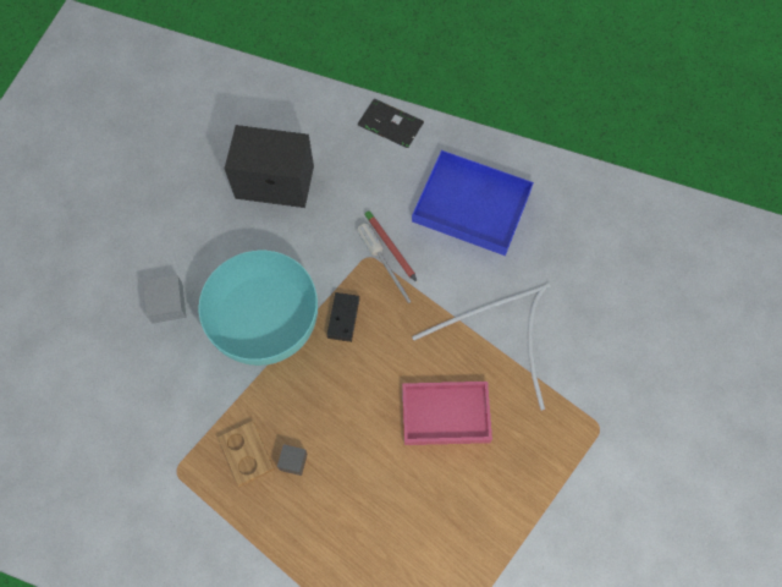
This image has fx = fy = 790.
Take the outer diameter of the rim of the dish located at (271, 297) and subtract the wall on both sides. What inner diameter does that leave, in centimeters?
14.6

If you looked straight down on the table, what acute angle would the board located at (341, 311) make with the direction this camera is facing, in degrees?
8

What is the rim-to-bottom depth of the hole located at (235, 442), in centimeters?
1.0

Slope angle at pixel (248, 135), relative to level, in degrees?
0

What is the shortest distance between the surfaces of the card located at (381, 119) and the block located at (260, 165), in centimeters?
9.3

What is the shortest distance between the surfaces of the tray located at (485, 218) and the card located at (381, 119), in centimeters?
4.8

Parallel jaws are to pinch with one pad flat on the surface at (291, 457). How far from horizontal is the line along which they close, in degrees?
90

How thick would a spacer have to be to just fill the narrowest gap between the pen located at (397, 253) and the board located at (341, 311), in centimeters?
7.2

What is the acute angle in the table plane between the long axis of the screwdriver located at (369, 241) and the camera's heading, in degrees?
31

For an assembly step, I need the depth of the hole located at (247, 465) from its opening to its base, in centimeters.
0.9

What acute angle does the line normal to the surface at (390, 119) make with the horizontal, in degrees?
90

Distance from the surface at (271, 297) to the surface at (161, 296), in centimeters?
14.2

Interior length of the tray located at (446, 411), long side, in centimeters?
10.0

